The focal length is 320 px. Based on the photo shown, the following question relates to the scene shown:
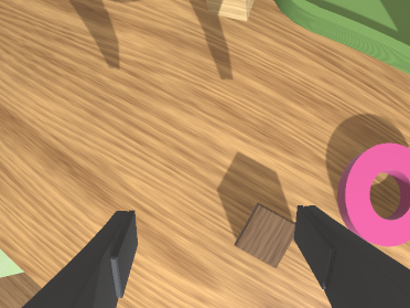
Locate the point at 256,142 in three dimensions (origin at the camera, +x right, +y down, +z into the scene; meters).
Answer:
(0.035, -0.008, 0.217)

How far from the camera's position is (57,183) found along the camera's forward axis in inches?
9.16

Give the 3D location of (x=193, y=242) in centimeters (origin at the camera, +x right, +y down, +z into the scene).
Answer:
(-0.7, 5.9, 21.2)

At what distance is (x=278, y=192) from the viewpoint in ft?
0.689

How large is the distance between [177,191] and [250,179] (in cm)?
5.1

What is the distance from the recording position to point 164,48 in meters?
0.238

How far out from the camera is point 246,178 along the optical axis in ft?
0.704

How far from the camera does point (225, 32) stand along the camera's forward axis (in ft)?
0.766

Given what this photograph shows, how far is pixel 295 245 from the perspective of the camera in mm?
203

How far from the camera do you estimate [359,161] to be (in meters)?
0.187

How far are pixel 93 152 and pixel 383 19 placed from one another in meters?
0.250

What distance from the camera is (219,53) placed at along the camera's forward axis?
9.10 inches

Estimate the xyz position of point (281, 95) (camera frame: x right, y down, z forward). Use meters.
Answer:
(0.054, -0.041, 0.220)

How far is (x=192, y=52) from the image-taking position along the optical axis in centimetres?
23.4
